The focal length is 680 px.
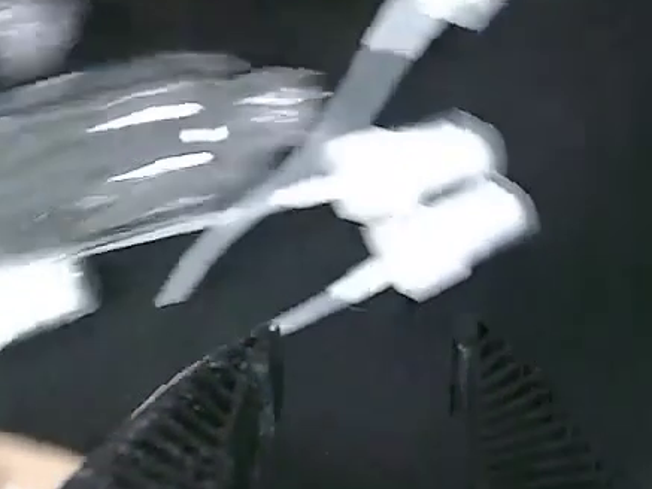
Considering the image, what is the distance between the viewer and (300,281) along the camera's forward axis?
0.666ft

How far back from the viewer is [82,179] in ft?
0.60

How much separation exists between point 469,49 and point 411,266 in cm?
6.5

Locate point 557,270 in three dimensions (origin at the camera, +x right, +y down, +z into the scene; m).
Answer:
(0.074, 0.008, 0.216)

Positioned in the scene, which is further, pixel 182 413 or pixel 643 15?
pixel 643 15

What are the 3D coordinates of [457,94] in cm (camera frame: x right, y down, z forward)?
(3.8, -4.4, 19.7)

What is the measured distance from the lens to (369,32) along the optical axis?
0.19 metres

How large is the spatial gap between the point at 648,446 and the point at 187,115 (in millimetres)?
194

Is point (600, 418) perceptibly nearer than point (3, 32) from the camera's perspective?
No

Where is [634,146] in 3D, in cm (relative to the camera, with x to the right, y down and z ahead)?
(9.6, -3.0, 21.0)

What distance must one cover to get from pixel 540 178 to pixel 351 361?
0.08 m

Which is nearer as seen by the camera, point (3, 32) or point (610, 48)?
point (3, 32)

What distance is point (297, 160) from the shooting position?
0.19 metres

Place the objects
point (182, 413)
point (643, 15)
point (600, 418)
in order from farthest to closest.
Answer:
point (600, 418), point (643, 15), point (182, 413)

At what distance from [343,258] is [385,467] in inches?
2.94

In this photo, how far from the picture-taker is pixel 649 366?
0.23 m

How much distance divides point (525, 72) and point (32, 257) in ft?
0.49

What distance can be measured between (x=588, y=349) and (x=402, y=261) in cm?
7.6

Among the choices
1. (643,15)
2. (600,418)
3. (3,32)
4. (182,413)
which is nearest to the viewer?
(182,413)

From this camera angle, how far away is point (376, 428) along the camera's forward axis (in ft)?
0.72

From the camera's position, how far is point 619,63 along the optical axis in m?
0.20

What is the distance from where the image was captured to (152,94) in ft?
0.59

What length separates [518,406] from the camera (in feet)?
0.35
